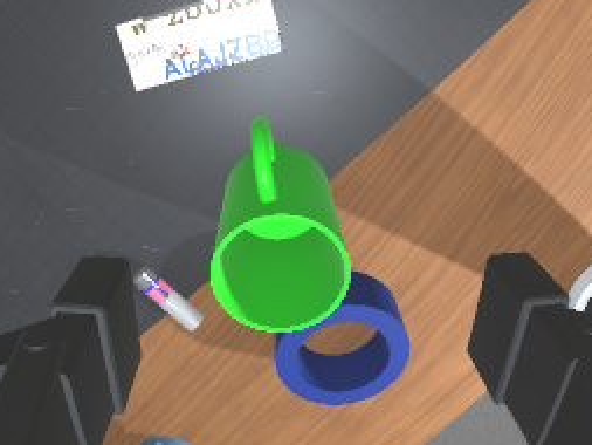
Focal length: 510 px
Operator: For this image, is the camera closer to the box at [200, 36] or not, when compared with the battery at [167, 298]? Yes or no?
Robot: Yes.
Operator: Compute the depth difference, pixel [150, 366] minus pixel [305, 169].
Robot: It's 0.124 meters deeper.
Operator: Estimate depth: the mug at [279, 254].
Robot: I'd say 0.380 meters.
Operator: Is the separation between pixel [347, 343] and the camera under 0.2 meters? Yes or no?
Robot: No.
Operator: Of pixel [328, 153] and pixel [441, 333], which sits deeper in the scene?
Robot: Pixel [441, 333] is more distant.
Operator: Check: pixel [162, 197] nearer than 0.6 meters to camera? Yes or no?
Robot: Yes.
